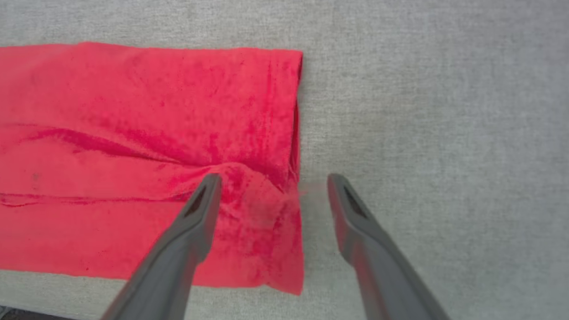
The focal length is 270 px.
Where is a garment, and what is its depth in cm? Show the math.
Pixel: (87, 128)
Edges: (106, 277), (115, 45)
Size in the image = √((115 - 106)² + (277 - 45)²) = 232 px
Physical size ≈ 13.6 cm
Distance = focal length × physical size / size in the image = 270 × 13.6 / 232 = 15.8 cm
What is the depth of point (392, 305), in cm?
6.2
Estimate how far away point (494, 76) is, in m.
0.139
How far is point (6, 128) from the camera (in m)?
0.156
